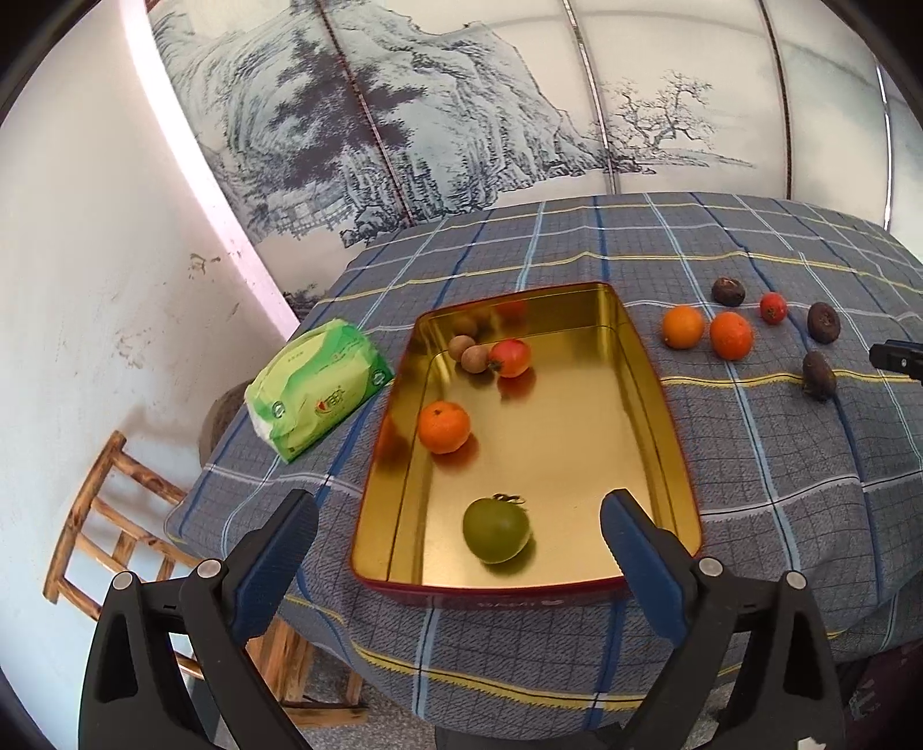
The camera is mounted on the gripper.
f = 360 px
Going straight from the painted screen @ (462,116) to the green tomato @ (496,529) covers 78.6 cm.
Going straight from the green tissue pack @ (315,388) to the red tomato @ (511,358) covers 16.8 cm.
The depth of the gold tin @ (647,372) is 20.6 cm.
The width across the green tomato @ (496,529) works out to 3.7 cm.
